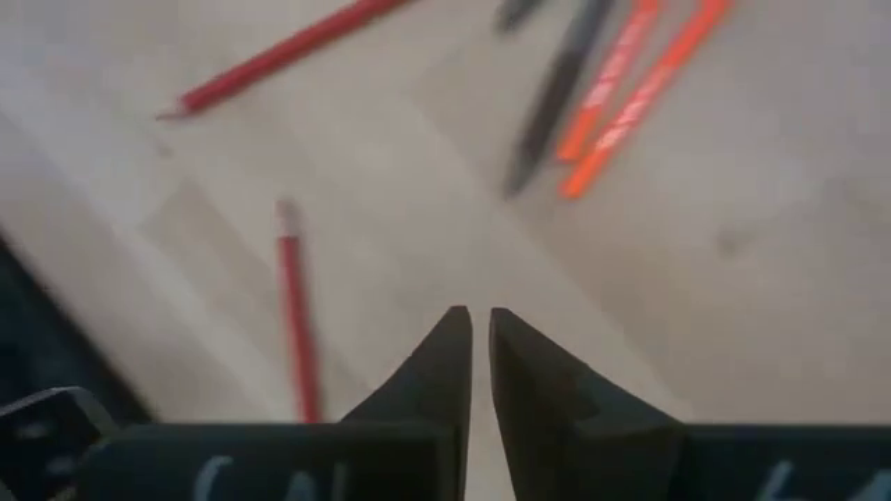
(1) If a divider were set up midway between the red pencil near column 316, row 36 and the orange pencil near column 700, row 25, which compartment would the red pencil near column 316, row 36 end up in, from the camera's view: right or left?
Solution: Left.
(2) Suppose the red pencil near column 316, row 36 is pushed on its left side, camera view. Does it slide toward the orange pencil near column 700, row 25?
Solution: Yes.
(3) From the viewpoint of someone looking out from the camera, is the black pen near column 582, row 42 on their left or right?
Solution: Right.
